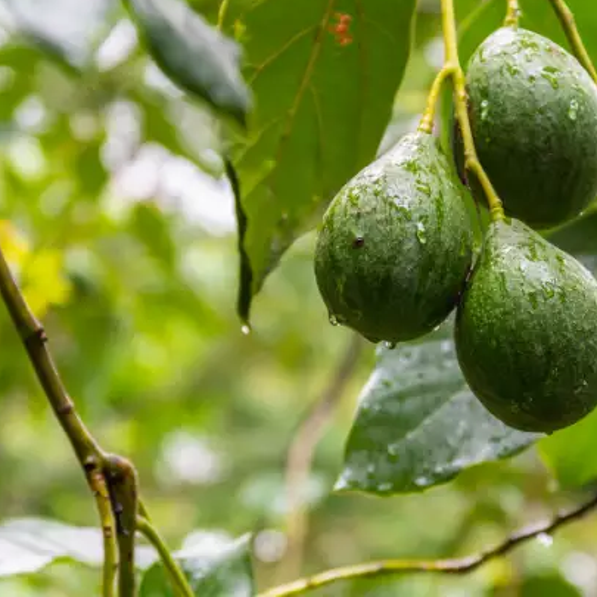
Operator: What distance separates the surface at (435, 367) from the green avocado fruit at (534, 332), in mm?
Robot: 261 mm.
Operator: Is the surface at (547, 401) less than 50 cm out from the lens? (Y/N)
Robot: N.
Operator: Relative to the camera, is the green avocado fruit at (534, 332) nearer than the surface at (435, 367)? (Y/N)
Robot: Y.
